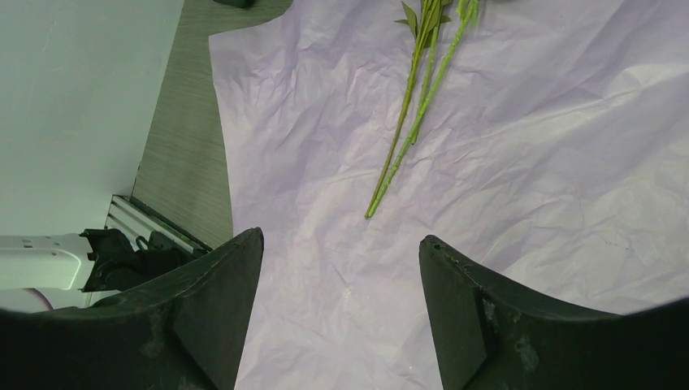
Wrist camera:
Estimate the depth separation of pixel (54, 247) relative to pixel (588, 213). Use a full sentence. -> Pixel (54, 247) is farther from the camera than pixel (588, 213) by 173 millimetres.
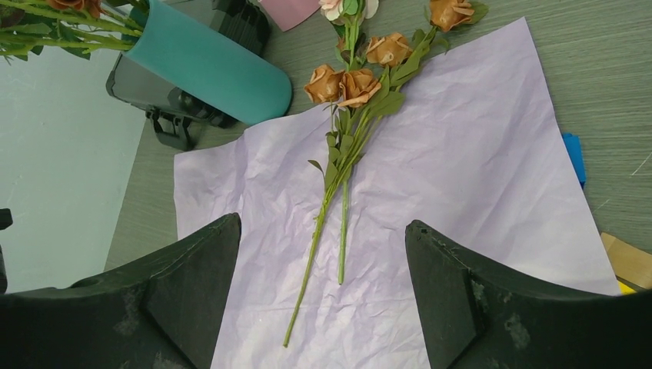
Estimate the depth separation of pixel (332, 153) relative to pixel (476, 180). Use a full sentence. -> Pixel (332, 153) is farther from the camera than pixel (476, 180) by 78 millimetres.
